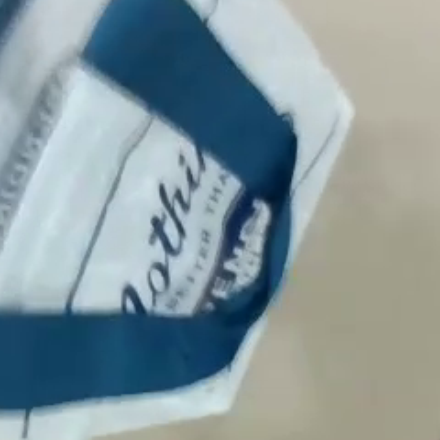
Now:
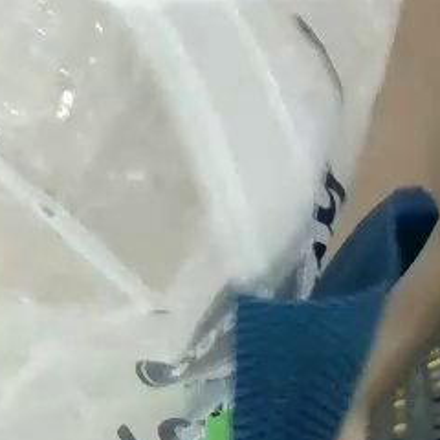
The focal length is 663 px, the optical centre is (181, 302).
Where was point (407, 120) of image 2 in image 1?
[398, 255]
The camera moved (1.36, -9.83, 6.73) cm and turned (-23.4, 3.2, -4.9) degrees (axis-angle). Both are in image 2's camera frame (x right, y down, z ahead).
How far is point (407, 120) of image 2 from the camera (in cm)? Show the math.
Same point in image 1: (398, 255)
Lens distortion: too large to triangulate
Depth by eye ≈ 34.4 cm
